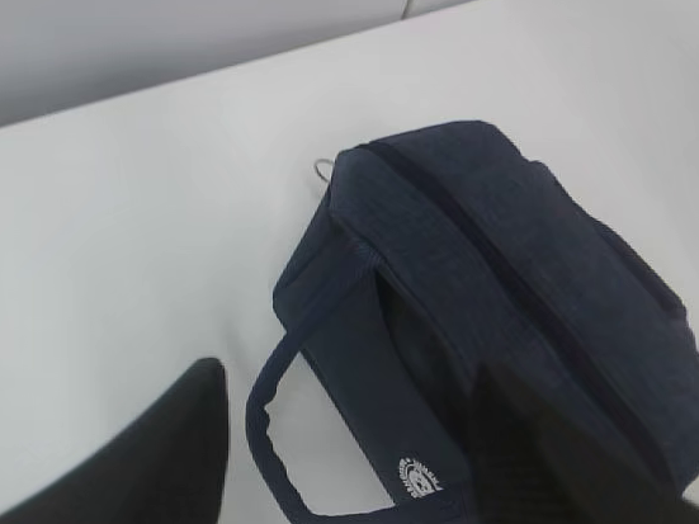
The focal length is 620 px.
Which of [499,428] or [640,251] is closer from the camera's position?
[499,428]

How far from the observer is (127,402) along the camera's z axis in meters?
0.403

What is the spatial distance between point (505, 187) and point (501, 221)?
1.7cm

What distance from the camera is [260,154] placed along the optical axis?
1.616 ft

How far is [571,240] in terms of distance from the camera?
0.939ft

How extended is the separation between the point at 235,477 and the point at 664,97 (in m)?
0.516

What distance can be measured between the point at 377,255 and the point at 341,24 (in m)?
0.346

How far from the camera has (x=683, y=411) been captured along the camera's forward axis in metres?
0.269

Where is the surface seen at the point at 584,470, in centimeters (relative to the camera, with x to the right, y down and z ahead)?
(3.0, 2.7, 8.2)

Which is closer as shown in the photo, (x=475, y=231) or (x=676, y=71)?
(x=475, y=231)

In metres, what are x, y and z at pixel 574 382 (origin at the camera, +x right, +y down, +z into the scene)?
(0.096, 0.051, 0.272)

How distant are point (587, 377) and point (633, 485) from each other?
0.668 ft

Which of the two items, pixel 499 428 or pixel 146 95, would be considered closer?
pixel 499 428

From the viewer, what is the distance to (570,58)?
59.9 centimetres

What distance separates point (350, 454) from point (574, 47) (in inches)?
17.34

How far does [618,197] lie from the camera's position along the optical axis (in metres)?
0.544

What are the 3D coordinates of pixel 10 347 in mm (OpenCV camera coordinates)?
(-217, 54, 402)

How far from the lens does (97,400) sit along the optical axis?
400 mm

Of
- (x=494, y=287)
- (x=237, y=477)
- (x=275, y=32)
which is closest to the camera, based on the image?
(x=494, y=287)

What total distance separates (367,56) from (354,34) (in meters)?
0.027

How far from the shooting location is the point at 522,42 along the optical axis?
0.595m

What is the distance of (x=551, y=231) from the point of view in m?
0.284

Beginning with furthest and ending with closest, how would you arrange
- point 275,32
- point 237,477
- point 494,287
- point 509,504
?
point 275,32
point 237,477
point 494,287
point 509,504
